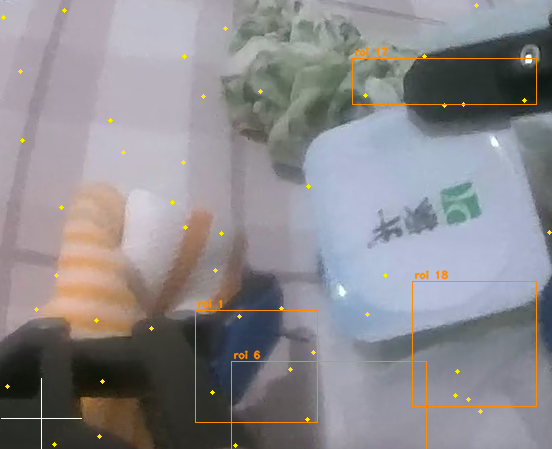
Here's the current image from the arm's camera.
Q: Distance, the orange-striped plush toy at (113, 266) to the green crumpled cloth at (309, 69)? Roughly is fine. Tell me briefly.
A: It's about 10 centimeters.
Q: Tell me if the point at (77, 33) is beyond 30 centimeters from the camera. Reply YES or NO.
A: NO
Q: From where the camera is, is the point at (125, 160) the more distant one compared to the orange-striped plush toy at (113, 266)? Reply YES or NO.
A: YES
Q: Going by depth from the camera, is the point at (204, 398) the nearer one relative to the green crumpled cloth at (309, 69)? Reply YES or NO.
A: YES
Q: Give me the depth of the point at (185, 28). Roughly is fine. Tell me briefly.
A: Its depth is about 26 centimeters.
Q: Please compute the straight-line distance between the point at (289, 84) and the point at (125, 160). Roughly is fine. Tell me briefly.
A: Estimated: 7 centimeters.
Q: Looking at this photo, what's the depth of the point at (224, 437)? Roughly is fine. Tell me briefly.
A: That's 7 centimeters.
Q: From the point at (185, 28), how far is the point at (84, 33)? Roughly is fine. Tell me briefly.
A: The distance is about 5 centimeters.
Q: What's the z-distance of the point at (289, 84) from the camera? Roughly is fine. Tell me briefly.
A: 21 centimeters from the camera.
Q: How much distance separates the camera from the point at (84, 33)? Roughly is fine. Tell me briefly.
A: Depth: 24 centimeters.
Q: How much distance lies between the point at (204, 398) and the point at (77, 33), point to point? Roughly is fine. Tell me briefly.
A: Just about 20 centimeters.
